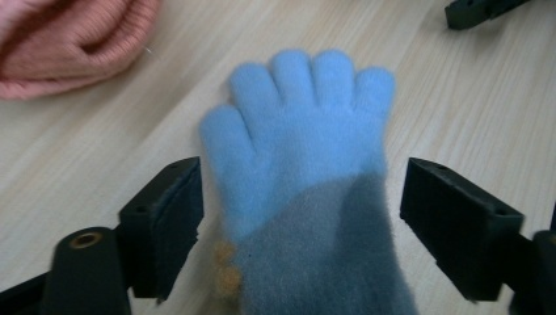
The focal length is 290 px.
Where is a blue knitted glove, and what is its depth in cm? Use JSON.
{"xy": [293, 142], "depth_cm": 11.4}
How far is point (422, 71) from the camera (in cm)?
16.5
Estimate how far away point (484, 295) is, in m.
0.068
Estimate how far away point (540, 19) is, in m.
0.192
